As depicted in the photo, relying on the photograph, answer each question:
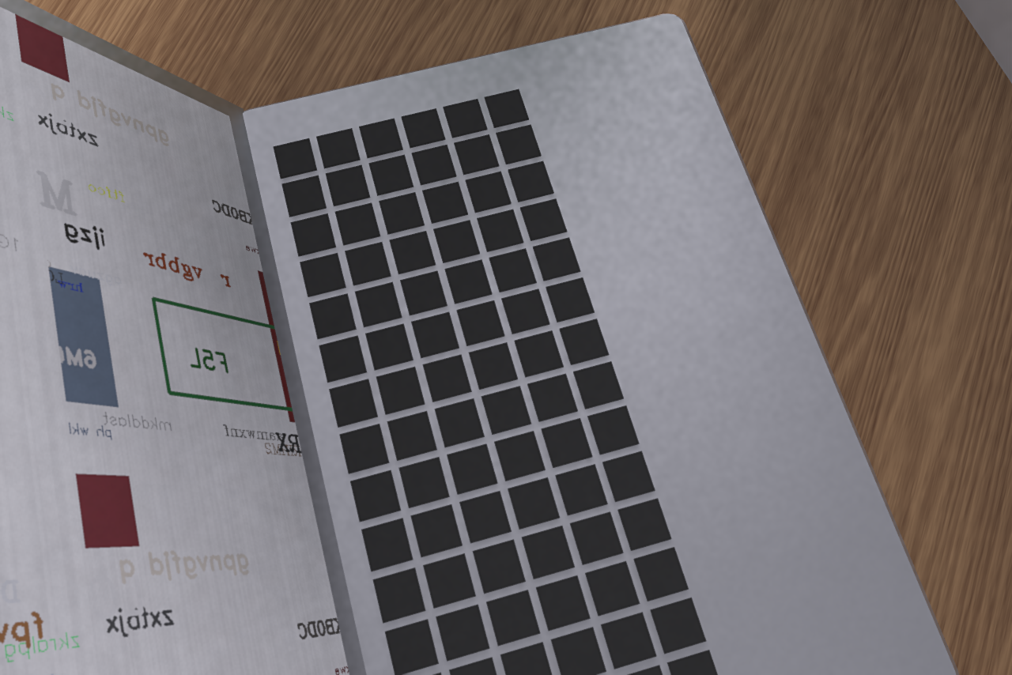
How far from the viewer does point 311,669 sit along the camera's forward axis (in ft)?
1.038

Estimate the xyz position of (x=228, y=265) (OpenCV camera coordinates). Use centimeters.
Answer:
(-10.7, -2.8, 36.6)

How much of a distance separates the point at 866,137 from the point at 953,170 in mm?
41

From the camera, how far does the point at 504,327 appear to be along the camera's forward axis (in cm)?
38.5

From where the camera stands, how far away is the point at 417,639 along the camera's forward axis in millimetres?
342

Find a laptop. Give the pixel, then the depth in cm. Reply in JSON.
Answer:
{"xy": [419, 380], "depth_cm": 37.7}

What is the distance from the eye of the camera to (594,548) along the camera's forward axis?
1.162 feet

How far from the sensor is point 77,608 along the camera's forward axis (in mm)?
254

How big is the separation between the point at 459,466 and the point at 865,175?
8.84 inches

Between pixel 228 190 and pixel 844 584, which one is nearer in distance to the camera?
pixel 844 584

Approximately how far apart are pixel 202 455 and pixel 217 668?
0.068m

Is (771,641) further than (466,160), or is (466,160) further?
(466,160)

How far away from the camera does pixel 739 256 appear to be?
39.7cm

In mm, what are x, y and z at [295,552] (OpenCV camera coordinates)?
(-74, 75, 333)

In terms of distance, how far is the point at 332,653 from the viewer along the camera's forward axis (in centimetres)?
32.8

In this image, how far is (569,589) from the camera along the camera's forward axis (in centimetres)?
34.9

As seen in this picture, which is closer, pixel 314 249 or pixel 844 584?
pixel 844 584

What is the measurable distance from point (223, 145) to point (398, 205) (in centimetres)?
7.6
